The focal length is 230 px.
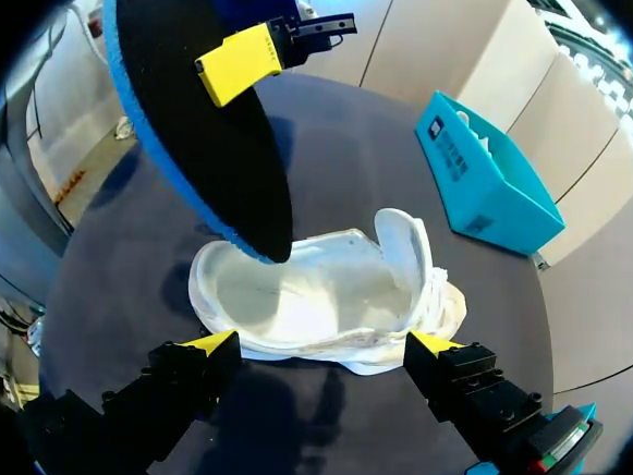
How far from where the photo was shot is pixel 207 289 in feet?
0.400

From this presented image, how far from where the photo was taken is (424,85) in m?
1.232

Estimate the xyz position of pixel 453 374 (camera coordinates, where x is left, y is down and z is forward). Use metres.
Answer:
(-0.047, 0.047, 0.058)

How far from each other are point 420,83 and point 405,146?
1274mm

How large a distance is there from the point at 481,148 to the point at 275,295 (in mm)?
391

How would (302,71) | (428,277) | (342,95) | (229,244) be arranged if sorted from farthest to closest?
(302,71) → (342,95) → (229,244) → (428,277)

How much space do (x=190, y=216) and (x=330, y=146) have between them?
0.920ft

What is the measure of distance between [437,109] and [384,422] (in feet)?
2.025

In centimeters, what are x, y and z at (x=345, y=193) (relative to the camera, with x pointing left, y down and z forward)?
(-4.5, -6.9, 35.2)

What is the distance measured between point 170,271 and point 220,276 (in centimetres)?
13.2

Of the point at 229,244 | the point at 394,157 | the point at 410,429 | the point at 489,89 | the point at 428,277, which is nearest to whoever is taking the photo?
the point at 428,277

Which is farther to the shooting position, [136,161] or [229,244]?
[136,161]

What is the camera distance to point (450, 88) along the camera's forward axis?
111.4 cm

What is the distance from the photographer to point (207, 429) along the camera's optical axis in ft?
0.484

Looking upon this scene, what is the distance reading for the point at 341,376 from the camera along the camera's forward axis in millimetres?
208

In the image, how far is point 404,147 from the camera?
19.00 inches

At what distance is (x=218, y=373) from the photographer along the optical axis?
0.247ft

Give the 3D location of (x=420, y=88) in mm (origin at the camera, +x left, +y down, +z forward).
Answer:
(-727, -1083, 1274)

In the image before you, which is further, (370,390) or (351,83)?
(351,83)

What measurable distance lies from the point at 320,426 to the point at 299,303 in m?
0.134

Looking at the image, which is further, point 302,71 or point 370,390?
point 302,71

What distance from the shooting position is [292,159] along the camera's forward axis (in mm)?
372

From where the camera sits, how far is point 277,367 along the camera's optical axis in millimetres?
202
